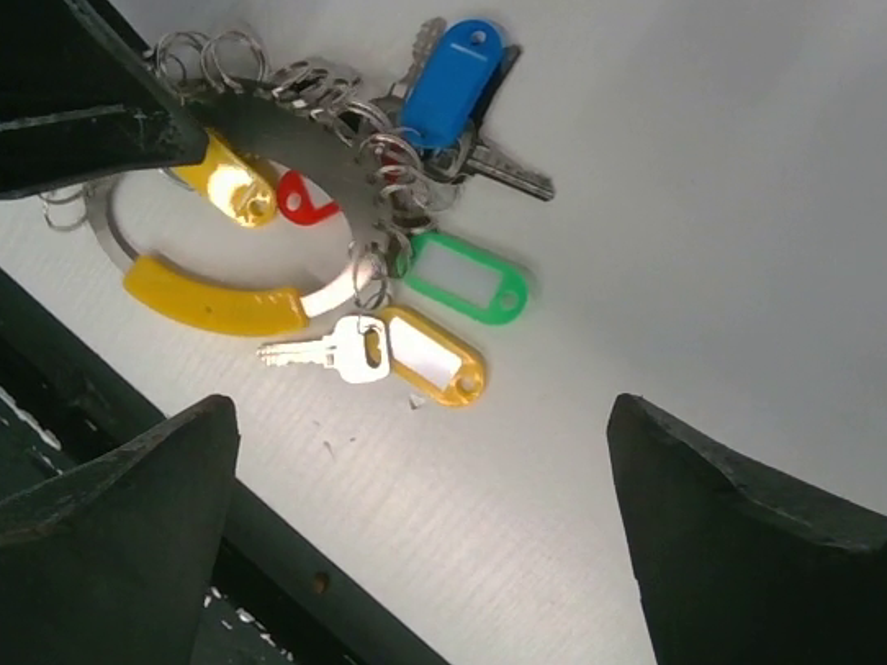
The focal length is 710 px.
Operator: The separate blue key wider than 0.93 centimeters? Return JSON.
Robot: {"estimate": true}
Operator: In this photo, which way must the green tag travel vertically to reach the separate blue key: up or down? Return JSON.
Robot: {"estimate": "up"}
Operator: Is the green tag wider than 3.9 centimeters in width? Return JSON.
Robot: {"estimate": false}
